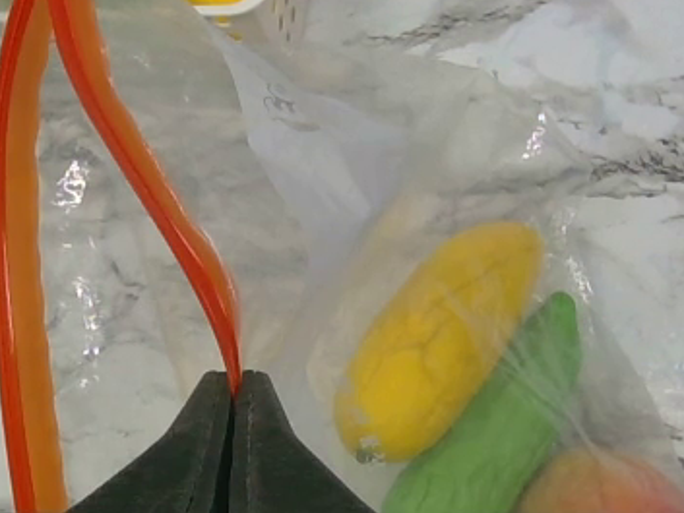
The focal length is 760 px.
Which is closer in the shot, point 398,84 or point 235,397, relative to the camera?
point 235,397

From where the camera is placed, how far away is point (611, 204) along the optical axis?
1.184ft

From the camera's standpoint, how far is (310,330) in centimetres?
36.6

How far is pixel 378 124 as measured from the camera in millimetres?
391

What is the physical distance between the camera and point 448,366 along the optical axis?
283mm

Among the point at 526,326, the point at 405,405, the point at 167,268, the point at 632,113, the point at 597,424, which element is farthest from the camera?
the point at 167,268

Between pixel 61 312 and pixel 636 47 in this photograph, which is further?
pixel 61 312

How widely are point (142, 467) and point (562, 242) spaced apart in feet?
0.975

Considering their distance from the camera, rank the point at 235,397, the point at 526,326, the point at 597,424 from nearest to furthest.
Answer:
the point at 235,397, the point at 526,326, the point at 597,424

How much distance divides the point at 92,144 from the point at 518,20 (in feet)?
0.792

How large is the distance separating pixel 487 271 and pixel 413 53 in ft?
0.492

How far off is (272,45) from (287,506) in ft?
1.070

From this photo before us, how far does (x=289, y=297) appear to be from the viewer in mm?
371

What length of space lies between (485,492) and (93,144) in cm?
29.3

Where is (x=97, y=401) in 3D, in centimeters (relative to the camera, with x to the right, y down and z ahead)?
(-12.9, 7.6, 38.7)

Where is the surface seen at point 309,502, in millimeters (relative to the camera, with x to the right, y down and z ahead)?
(-4, 27, 83)

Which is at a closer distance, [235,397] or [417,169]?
[235,397]

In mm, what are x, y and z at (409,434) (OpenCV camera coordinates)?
(24, 64, 275)

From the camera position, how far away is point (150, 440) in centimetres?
37.5

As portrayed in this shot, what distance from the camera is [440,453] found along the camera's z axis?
278 millimetres

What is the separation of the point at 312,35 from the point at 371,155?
0.089 meters

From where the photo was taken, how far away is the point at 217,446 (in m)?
0.103

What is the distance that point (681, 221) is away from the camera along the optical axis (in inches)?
13.87
